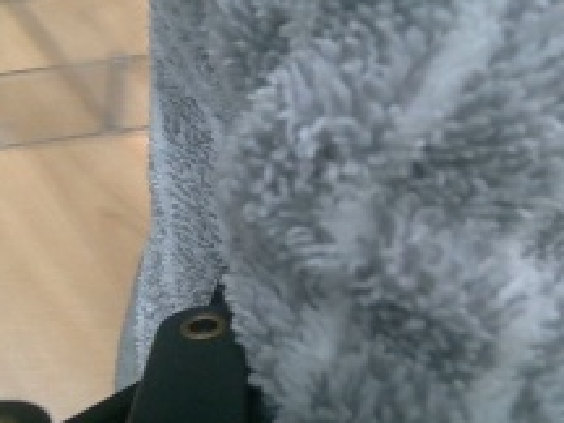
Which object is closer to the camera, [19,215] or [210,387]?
[210,387]

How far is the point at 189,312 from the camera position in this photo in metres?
0.082

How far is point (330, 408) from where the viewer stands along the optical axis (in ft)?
0.210

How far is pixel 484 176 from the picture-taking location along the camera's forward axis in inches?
2.40

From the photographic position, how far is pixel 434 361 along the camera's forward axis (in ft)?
0.199

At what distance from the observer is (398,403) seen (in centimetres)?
6.1

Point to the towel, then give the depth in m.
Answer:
[421,189], 0.062 m

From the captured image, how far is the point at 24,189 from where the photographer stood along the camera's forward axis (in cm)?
28.2

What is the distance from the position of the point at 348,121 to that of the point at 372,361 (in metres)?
0.027

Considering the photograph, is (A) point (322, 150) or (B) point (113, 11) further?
(B) point (113, 11)

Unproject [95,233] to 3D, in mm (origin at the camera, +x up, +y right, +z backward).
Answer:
(-10, -84, -267)

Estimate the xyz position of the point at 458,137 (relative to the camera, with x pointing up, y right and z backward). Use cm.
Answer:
(0.8, 1.9, -6.0)

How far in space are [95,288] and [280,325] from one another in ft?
0.672

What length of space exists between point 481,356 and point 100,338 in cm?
21.4

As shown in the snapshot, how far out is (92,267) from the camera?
260 millimetres

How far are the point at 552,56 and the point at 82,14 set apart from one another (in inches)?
12.28

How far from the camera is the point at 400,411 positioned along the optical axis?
61 millimetres

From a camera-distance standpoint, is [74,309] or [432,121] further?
[74,309]
